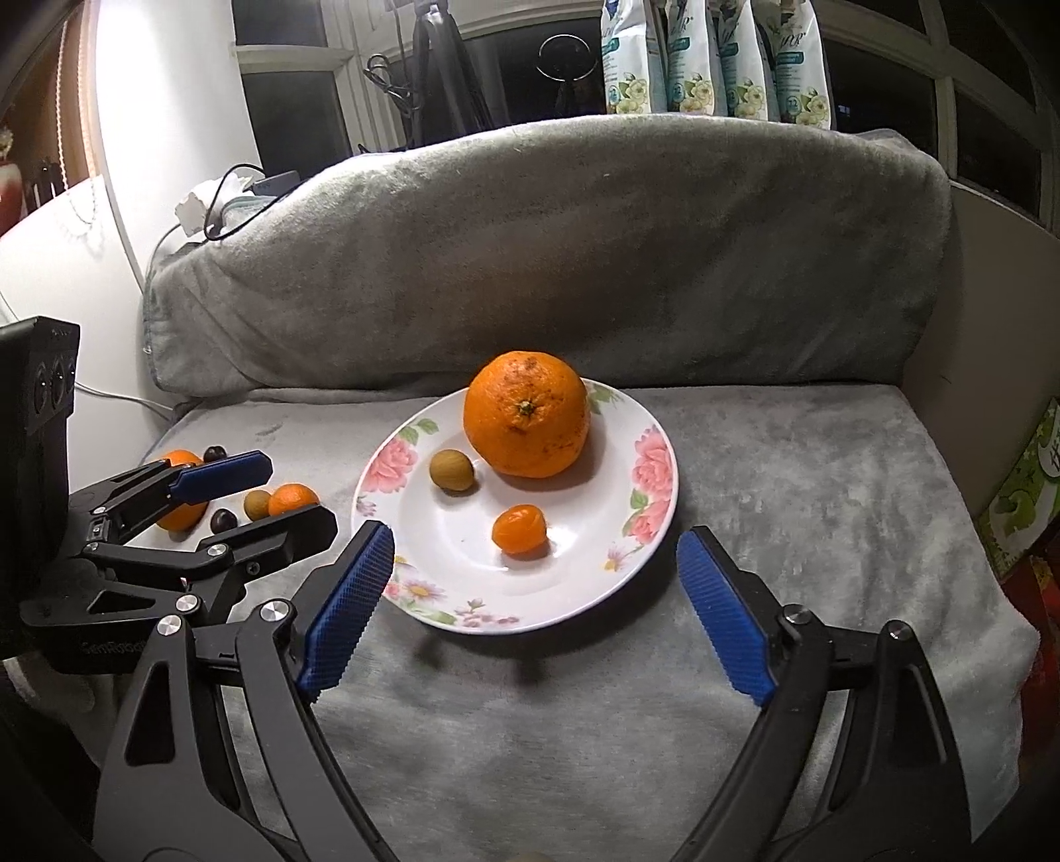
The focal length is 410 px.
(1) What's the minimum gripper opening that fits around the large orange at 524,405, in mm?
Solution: 71 millimeters
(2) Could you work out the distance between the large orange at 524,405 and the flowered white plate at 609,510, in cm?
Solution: 7.1 centimeters
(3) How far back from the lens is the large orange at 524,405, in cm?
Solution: 21.0 centimeters
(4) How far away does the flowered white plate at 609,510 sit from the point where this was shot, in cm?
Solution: 21.0 centimeters
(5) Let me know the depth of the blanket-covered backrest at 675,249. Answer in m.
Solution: 0.231 meters
